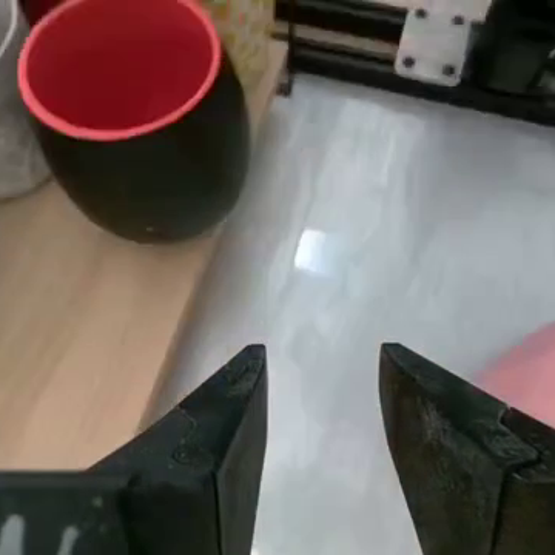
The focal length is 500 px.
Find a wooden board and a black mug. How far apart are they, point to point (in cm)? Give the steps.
Wooden board: at (17, 390), depth ≈ 25.4 cm
Black mug: at (133, 97), depth ≈ 25.2 cm
Difference in the image plane ≈ 16.1 cm
Depth difference = 25.4 − 25.2 = 0.2 cm
Straight-line distance = √(difference in the image plane² + depth difference²) = √(16.1² + 0.2²) = 16.1 cm
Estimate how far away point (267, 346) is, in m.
0.311
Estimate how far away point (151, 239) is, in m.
0.258
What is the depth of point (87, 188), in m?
0.222
